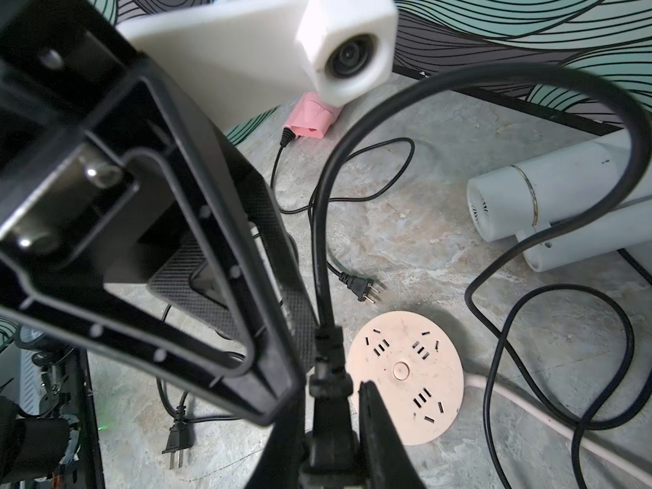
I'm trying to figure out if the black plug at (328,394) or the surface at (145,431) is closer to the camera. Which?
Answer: black plug at (328,394)
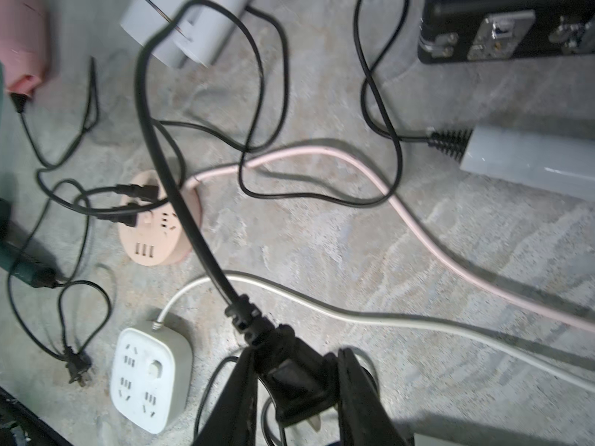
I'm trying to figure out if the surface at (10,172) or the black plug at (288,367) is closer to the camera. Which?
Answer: black plug at (288,367)
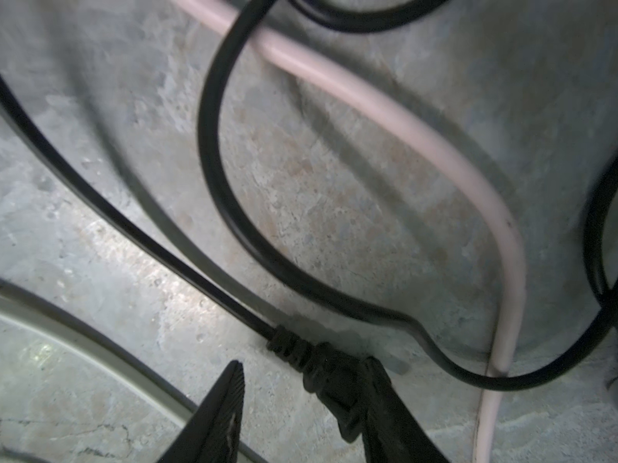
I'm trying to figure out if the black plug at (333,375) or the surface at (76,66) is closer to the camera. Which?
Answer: surface at (76,66)
